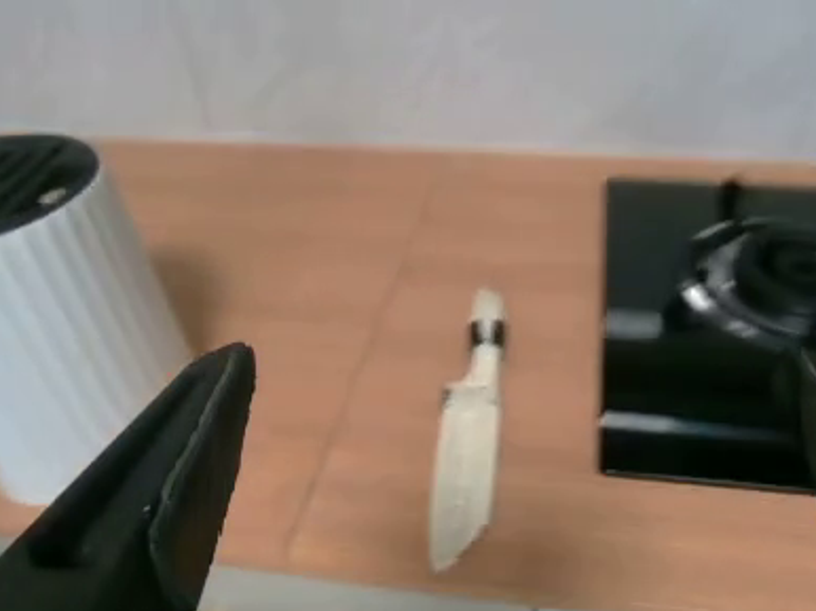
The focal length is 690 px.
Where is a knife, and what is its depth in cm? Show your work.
Position in the image: (468, 434)
Edge pixels: (439, 427), (500, 434)
Apparent size = √((500 - 439)² + (434 - 427)²) = 61 px
Actual size ≈ 4.2 cm
Depth = focal length × actual size / apparent size = 690 × 4.2 / 61 = 47.5 cm
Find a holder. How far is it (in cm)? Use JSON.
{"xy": [7, 297], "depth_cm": 37.0}
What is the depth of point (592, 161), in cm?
76.6
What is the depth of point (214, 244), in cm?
67.2
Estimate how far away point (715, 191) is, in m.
0.706
